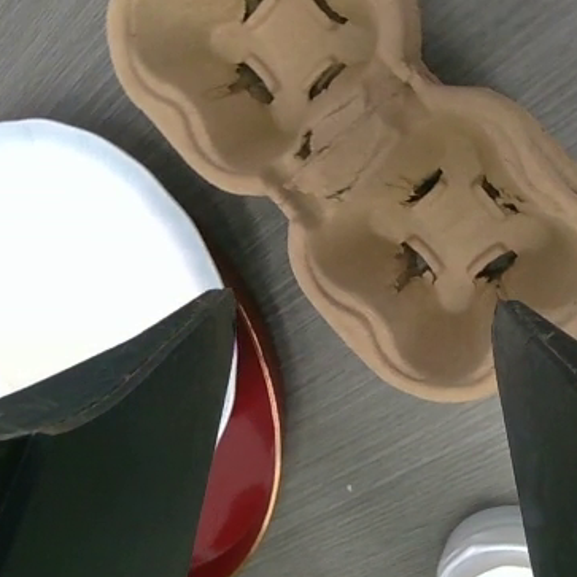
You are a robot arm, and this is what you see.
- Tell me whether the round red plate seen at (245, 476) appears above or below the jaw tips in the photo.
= below
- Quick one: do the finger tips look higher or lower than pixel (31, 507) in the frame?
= higher
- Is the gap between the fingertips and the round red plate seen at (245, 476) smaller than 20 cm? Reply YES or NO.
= NO
